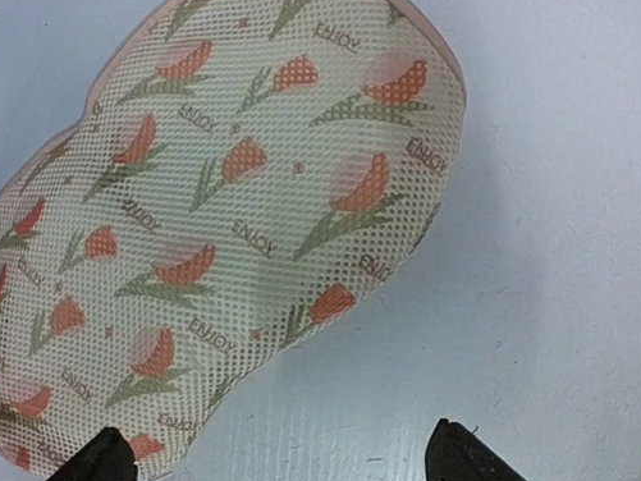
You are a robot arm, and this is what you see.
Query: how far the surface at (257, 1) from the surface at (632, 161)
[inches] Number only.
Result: 8.2
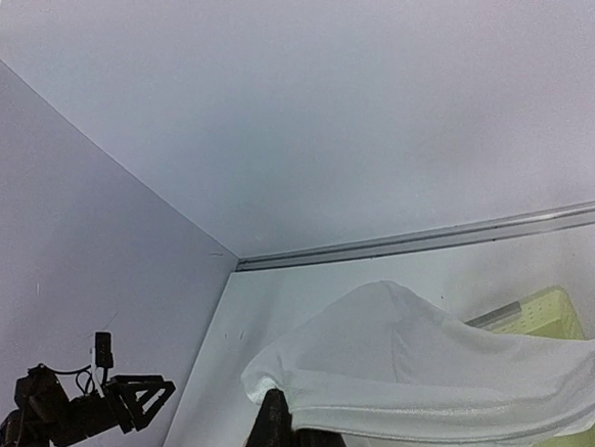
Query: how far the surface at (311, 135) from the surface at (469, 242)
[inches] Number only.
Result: 13.3
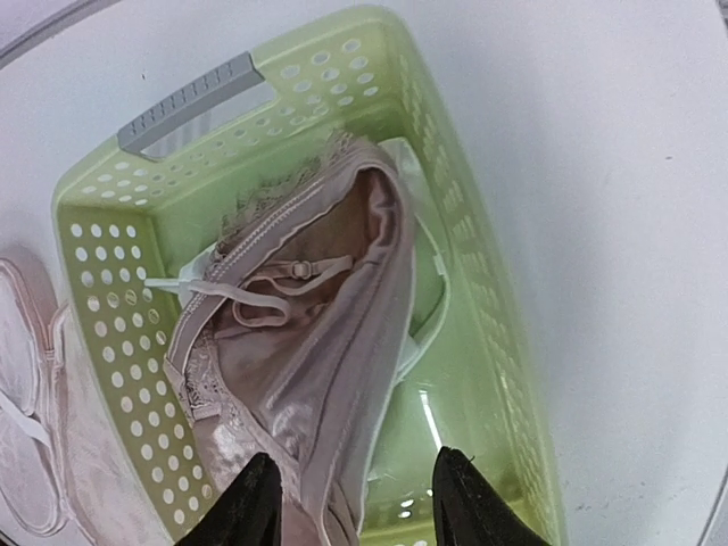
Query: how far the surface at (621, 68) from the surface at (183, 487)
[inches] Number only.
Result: 14.8
